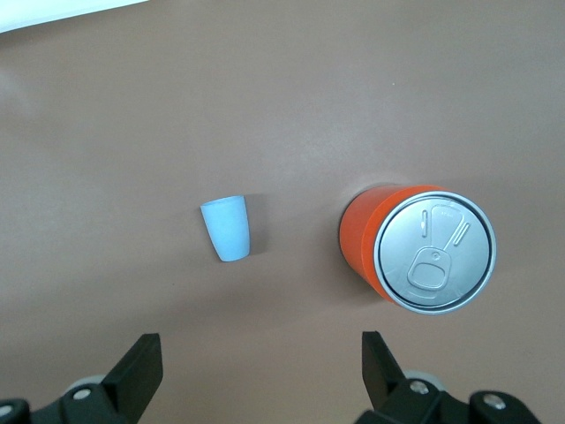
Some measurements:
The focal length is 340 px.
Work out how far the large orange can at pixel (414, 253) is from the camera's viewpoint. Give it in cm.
around 45.0 centimeters
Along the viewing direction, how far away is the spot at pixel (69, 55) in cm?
around 60.4 centimeters
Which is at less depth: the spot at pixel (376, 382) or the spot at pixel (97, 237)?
the spot at pixel (376, 382)
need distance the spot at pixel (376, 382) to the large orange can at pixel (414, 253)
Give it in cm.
around 35.3 centimeters
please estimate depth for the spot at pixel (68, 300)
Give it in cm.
around 64.4 centimeters
